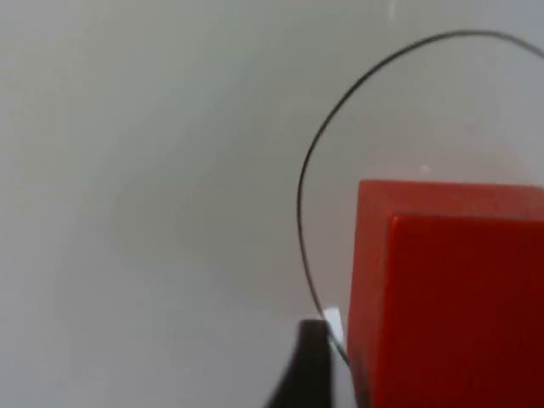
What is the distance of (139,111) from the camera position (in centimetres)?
14.4

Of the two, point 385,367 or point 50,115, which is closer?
point 385,367

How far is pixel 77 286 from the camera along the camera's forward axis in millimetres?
152

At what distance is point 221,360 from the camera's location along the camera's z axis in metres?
0.10

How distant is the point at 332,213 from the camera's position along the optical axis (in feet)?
0.47

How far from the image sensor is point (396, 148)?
14.1 centimetres

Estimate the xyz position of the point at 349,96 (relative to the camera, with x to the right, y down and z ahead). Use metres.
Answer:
(0.021, -0.033, 0.140)

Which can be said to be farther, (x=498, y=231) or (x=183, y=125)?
(x=183, y=125)

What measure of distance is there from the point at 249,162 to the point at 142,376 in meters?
0.07

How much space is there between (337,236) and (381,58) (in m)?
0.05

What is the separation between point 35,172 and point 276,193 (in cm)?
6.9

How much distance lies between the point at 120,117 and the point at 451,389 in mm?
107

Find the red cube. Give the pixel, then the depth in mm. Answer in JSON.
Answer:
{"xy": [450, 289], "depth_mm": 93}

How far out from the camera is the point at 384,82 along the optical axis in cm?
13.9

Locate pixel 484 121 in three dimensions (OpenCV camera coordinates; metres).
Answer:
(0.057, -0.026, 0.139)

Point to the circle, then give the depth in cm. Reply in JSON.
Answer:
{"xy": [310, 170], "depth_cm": 14.3}

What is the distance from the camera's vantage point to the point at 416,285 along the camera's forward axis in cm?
9.4

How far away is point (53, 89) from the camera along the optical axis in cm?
14.5

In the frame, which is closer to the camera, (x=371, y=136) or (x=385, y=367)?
(x=385, y=367)
